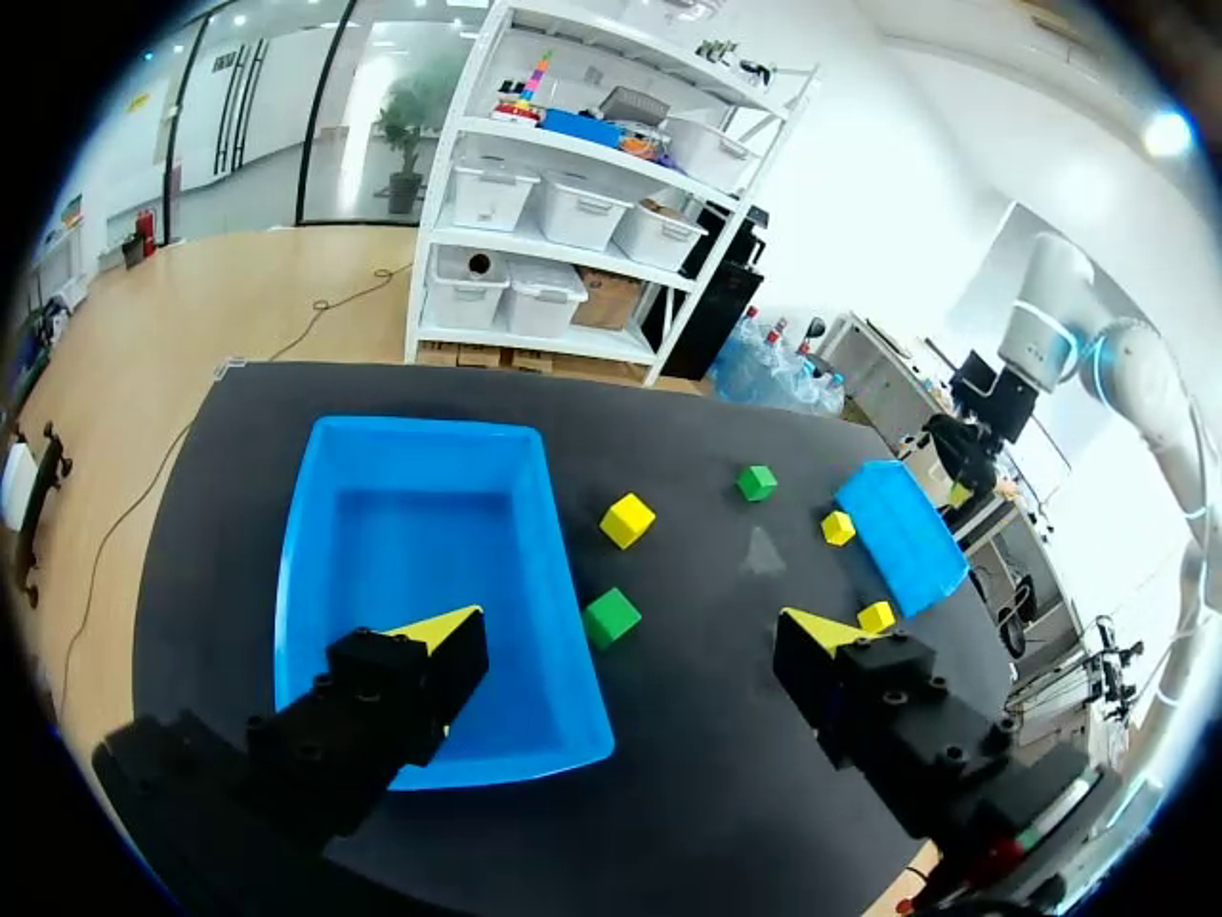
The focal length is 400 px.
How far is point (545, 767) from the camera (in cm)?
14.9
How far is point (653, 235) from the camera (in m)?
1.349
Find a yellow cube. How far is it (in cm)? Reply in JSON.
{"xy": [631, 516], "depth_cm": 33.0}
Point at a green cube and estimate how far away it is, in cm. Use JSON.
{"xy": [608, 616], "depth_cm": 26.8}
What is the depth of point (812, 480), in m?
0.551
